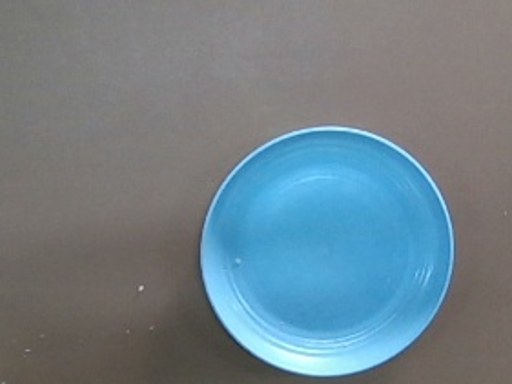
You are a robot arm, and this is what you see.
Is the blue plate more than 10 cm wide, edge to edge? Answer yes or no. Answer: yes
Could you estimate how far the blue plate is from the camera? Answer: 56.7 cm.
